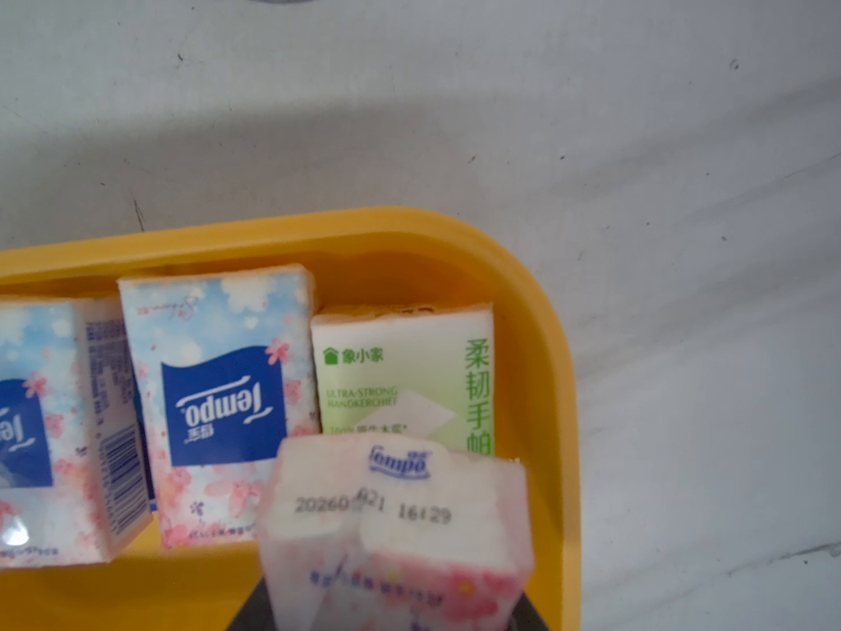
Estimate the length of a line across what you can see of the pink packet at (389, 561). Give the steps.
Physical size ~ 4.6 cm
Edge pixels: (261, 561), (533, 561)
Size in pixels = 533 - 261 = 272 px
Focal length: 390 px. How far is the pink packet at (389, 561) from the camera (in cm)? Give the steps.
Distance from the camera = focal length * physical size / size in pixels = 390 * 4.6 / 272 = 6.6 cm
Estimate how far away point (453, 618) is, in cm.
6.6
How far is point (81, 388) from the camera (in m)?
0.11
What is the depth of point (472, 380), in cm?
10.6
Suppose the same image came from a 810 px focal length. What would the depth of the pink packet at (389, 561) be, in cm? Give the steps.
Distance from the camera = focal length * physical size / size in pixels = 810 * 4.6 / 272 = 13.7 cm
